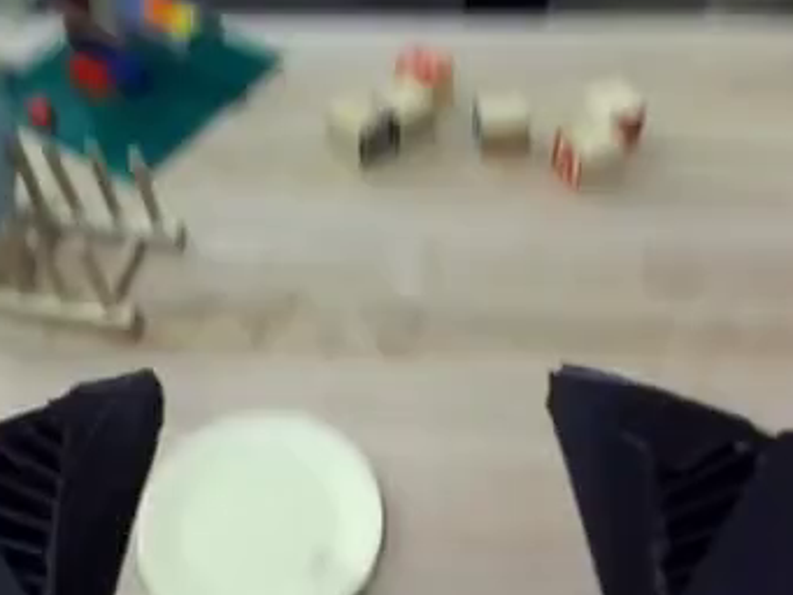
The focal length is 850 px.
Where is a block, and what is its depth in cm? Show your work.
Location: (363, 122)
Edges: (329, 131), (401, 131)
Apparent size = 401 − 329 = 72 px
Physical size ≈ 4.6 cm
Distance = focal length × physical size / apparent size = 850 × 4.6 / 72 = 54.3 cm
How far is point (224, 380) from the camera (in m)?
0.455
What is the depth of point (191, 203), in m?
0.536
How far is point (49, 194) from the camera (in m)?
0.545
